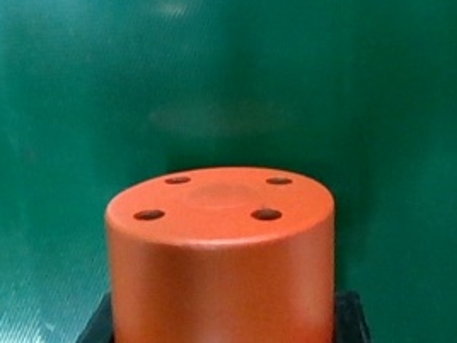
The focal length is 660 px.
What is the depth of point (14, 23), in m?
0.16
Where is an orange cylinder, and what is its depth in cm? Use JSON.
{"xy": [219, 319], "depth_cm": 11.5}
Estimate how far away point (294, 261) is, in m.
0.12
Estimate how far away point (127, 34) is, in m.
0.16
